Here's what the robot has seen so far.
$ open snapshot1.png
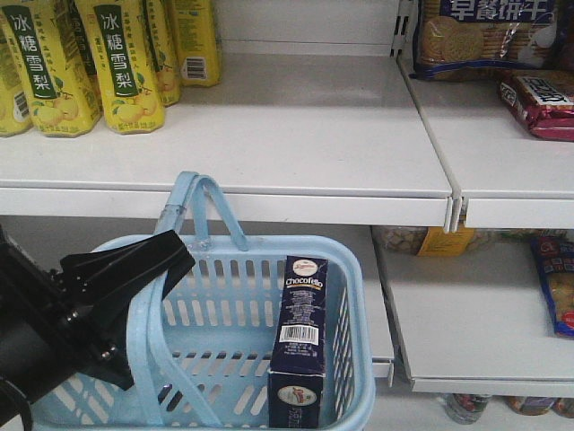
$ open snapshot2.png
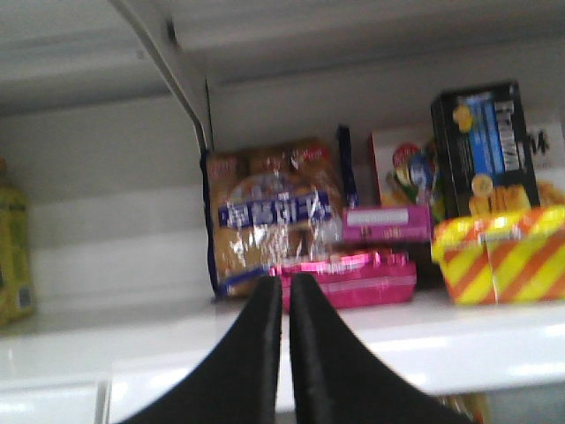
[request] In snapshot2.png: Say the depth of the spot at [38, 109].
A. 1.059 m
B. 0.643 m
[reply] B
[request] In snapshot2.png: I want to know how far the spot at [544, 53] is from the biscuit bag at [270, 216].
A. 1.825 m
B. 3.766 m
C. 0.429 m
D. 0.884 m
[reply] C
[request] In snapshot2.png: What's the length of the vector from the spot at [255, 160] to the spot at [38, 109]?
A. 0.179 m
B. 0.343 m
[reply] B
